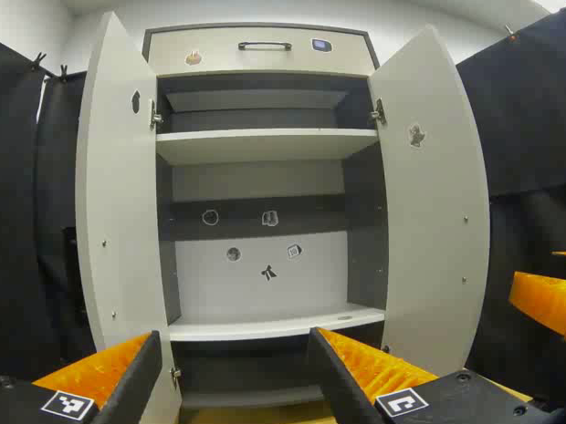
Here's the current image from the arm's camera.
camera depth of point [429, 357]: 410 millimeters.
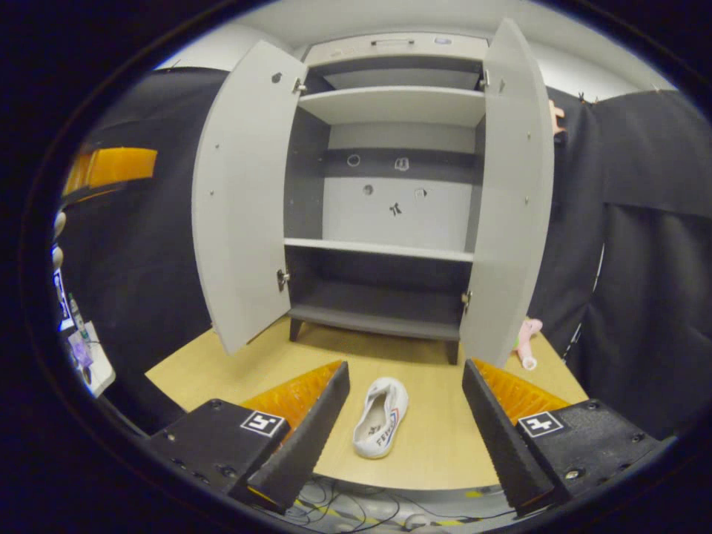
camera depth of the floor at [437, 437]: 316 millimeters.
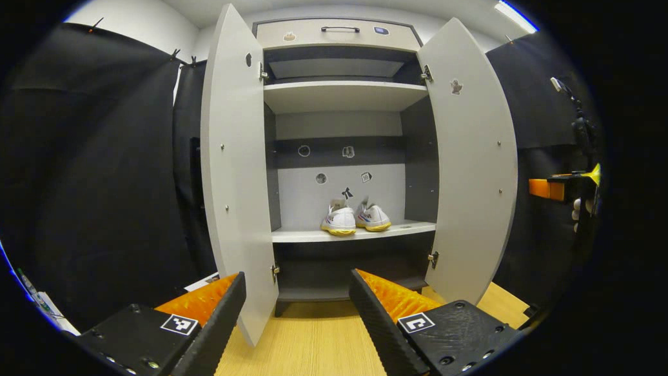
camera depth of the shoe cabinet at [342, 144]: 765 millimeters.
